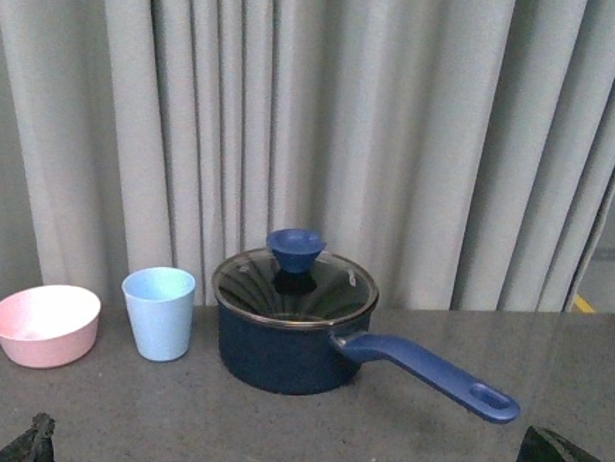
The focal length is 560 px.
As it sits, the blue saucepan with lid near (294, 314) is 13.1 cm tall.
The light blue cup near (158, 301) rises 8.3 cm from the tabletop.
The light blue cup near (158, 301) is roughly 6.4 cm across.
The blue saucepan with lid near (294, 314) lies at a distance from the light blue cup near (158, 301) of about 13.5 cm.
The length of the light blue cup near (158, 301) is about 10.5 cm.
